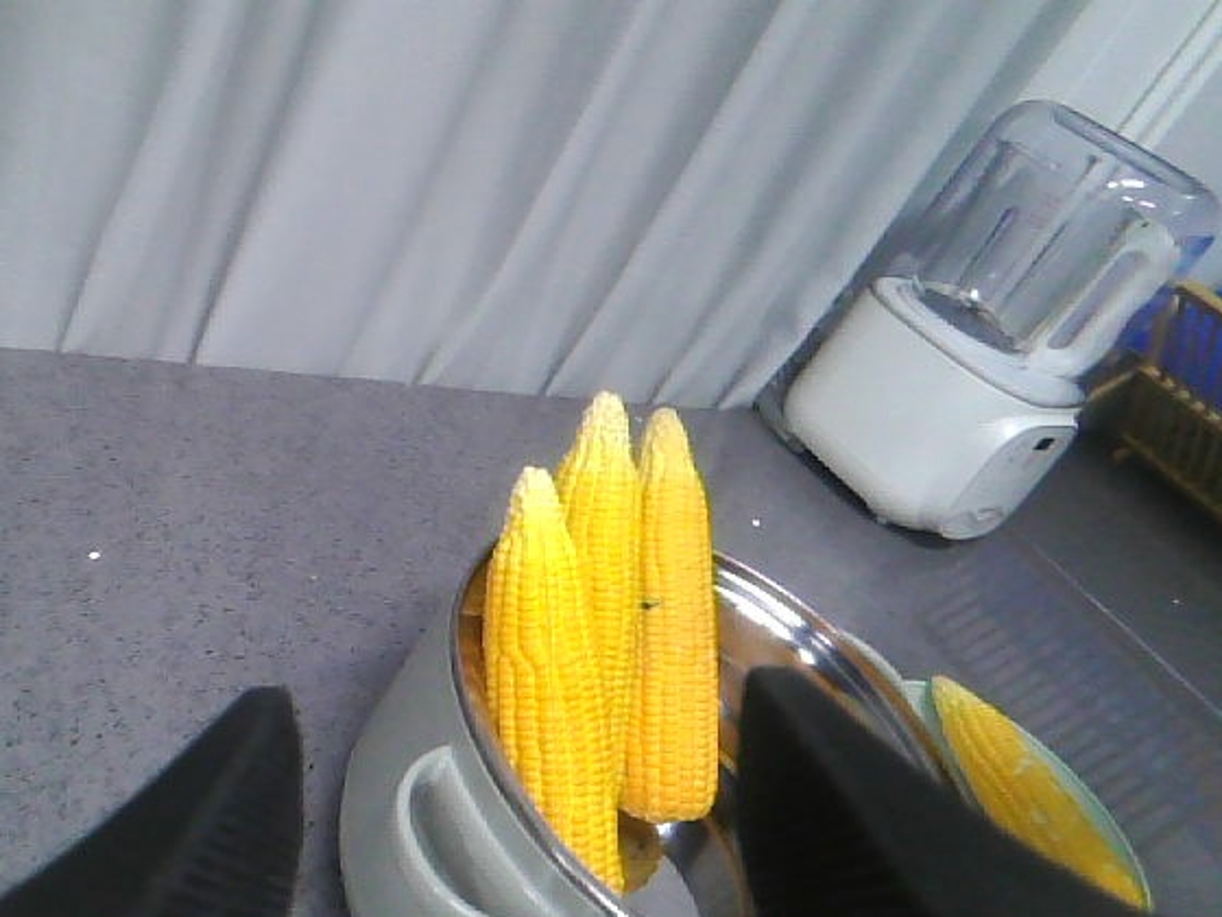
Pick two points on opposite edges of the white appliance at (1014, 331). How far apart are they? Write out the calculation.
True span ≈ 20.8 cm
Endpoints: (906, 248), (1088, 388)
Span in pixels = √((1088 - 906)² + (388 - 248)²) = 230 px
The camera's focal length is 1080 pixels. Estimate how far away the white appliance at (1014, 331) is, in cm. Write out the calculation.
Depth = focal length × true span / span in pixels = 1080 × 20.8 / 230 = 97.7 cm
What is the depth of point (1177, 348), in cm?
132.9
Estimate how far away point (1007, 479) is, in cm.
95.7
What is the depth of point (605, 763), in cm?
40.9
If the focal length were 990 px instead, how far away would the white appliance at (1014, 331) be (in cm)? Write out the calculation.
Depth = focal length × true span / span in pixels = 990 × 20.8 / 230 = 89.5 cm
